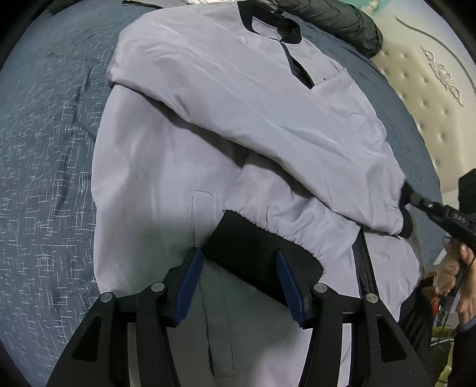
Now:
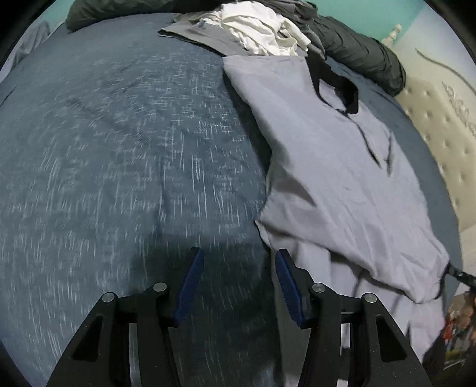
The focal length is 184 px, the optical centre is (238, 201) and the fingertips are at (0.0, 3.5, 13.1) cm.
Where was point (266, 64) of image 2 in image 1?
[189, 7]
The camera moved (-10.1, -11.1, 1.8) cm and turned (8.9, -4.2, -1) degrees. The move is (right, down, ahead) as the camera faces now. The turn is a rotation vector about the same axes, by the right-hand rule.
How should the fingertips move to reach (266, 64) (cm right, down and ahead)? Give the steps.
In image 1: (189, 7)
Lens distortion: too large to triangulate
Depth by eye ~ 20.5 cm
Right of the camera ~ 4.0 cm
Down from the camera ~ -19.5 cm
From the fingertips = (right, down, depth) - fingertips = (4.0, -19.5, 20.5) - (0.0, 3.5, 13.1) = (4.0, -23.0, 7.4) cm
Would the fingertips close on that exact spot? no
